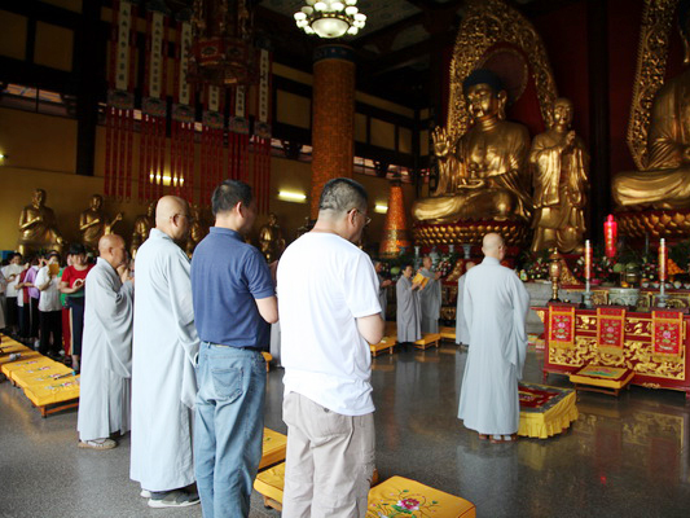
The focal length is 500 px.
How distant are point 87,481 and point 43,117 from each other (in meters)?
8.53

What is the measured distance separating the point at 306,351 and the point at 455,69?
9538mm

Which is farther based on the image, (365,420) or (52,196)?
(52,196)

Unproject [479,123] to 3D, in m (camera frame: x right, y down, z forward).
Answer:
(2.46, -2.47, 9.13)

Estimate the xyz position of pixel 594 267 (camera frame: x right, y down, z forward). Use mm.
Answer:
(3143, 107, 6280)

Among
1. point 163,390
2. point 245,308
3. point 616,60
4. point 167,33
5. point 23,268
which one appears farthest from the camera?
point 167,33

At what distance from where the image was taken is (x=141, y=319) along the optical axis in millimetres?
2132

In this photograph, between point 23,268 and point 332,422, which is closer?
point 332,422

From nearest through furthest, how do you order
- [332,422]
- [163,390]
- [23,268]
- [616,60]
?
[332,422], [163,390], [23,268], [616,60]

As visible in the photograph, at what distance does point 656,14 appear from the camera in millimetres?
7751

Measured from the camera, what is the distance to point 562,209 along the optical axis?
7.78 metres

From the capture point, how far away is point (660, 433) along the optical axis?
2957mm

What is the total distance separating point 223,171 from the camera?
1069 centimetres

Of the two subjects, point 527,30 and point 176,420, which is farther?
point 527,30

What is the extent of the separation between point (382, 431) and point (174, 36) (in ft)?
32.1

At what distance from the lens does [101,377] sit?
9.15 ft

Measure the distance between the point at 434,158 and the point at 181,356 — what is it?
1018 cm

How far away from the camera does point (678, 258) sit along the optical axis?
5746mm

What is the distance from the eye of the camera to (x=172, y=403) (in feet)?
6.83

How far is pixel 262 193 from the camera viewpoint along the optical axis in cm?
1136

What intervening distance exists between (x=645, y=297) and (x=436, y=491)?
4.25 m

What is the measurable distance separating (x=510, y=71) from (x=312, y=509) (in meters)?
9.55

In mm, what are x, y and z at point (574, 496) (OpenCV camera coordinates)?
(992, 1029, 2162)
